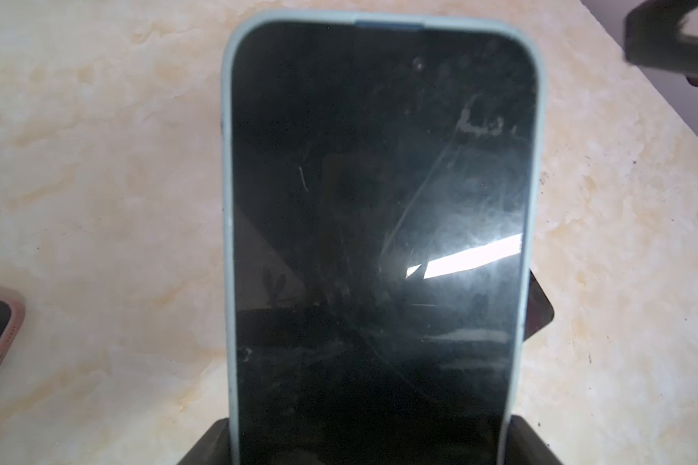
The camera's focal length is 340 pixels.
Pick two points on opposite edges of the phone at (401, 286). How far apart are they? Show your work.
Actual span ≈ 7.4 cm
Edge pixels: (226, 288), (528, 286)
Apparent span = √((528 - 226)² + (288 - 286)²) = 302 px
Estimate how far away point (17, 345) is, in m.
0.241
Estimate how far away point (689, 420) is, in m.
0.322
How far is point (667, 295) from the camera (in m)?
0.363
